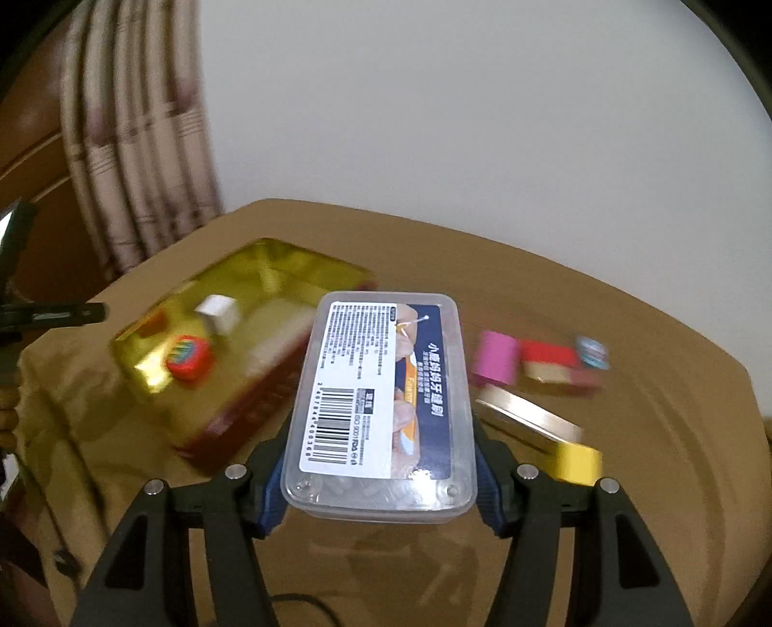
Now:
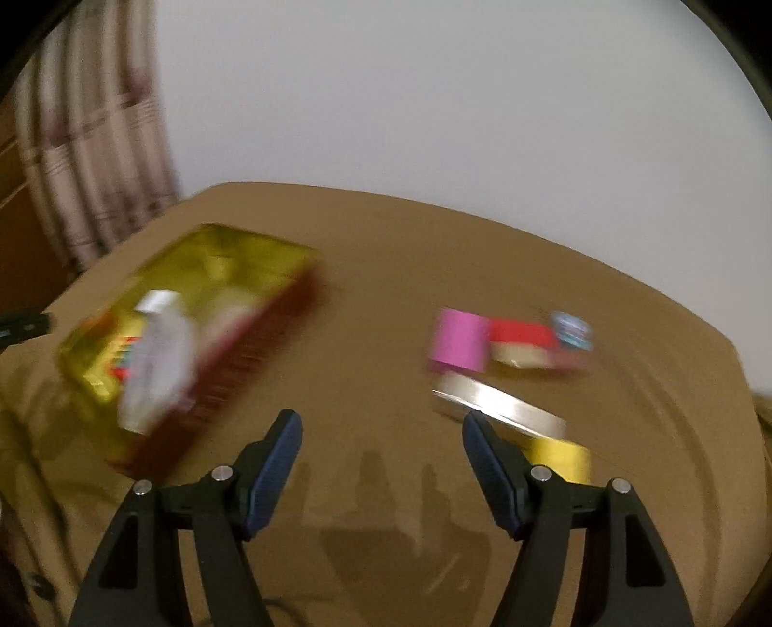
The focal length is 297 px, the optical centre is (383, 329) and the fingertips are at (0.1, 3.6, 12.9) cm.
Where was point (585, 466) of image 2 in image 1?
[599, 468]
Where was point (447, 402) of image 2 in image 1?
[484, 407]
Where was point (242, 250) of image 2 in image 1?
[295, 265]
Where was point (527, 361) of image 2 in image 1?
[552, 377]
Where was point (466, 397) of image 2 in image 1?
[501, 405]
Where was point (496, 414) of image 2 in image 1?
[525, 420]
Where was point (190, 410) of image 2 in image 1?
[254, 404]
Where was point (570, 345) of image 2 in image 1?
[590, 365]
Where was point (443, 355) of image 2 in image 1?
[481, 370]
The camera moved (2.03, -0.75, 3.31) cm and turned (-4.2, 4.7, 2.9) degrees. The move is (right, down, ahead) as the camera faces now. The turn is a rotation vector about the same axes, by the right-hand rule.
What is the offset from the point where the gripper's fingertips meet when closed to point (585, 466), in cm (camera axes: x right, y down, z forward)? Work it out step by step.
In image 1: (599, 468)
Lens distortion: too large to triangulate
Estimated depth ≈ 16.9 cm
Right of the camera ≈ 15.3 cm
Down from the camera ≈ 10.3 cm
From the fingertips = (right, down, depth) − fingertips = (15.3, 10.3, 16.9) − (0.1, 3.6, 12.9) = (15.2, 6.7, 4.0) cm
Between the fingers? no
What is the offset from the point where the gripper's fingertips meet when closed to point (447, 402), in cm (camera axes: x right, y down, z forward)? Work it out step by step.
In image 1: (484, 407)
Lens distortion: too large to triangulate
Estimated depth ≈ 20.0 cm
Right of the camera = (x − centre x) × depth ÷ focal length = (447 − 383) × 20.0 ÷ 297 = 4.3 cm
Down from the camera = (y − centre y) × depth ÷ focal length = (402 − 329) × 20.0 ÷ 297 = 4.9 cm
From the fingertips = (right, down, depth) − fingertips = (4.3, 4.9, 20.0) − (0.1, 3.6, 12.9) = (4.2, 1.3, 7.1) cm
Between the fingers? no
